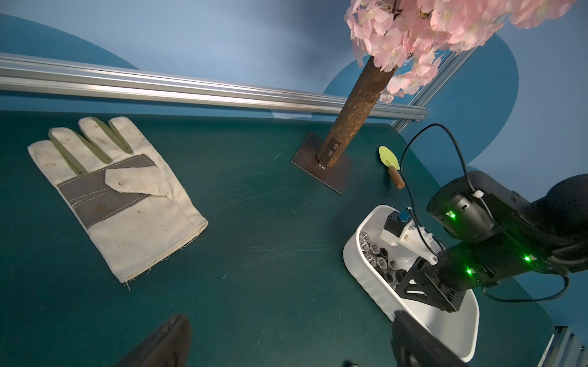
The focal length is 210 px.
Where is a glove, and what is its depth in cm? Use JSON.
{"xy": [121, 190], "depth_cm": 29.5}
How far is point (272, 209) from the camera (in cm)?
37.8
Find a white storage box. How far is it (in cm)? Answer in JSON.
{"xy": [454, 328], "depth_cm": 36.5}
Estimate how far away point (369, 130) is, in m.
0.658
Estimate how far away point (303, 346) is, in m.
0.286
